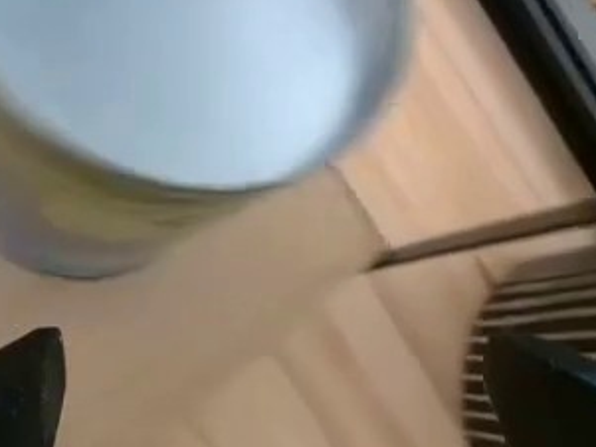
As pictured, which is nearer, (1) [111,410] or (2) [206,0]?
(2) [206,0]

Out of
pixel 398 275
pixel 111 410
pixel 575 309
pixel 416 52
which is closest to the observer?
pixel 111 410

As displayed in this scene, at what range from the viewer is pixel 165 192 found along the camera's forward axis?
0.082 meters

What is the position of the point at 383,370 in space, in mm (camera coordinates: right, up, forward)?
(32, -57, 252)

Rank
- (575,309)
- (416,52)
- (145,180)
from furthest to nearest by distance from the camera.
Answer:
1. (416,52)
2. (575,309)
3. (145,180)

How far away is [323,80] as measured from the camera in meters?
0.091

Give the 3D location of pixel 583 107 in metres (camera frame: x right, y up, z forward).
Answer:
(0.130, 0.053, 0.312)

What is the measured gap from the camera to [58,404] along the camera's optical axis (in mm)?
98

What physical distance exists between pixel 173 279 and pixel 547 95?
0.224 meters

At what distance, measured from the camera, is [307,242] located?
19.6 centimetres

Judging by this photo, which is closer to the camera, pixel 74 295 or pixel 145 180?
pixel 145 180

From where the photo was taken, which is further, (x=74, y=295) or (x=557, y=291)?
(x=557, y=291)

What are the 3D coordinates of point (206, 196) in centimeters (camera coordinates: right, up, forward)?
(-1.2, 0.4, 8.5)

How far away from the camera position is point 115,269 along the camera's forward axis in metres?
0.158

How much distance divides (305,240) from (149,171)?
12.1cm

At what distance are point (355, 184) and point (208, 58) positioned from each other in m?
0.184

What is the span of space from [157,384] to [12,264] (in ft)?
0.160

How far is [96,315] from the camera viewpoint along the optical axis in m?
0.162

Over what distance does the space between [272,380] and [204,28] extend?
168 millimetres

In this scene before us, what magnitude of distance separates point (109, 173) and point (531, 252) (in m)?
0.258

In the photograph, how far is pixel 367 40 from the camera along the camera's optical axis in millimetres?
95

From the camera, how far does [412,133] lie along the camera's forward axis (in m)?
0.283

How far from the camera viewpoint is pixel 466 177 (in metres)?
0.292
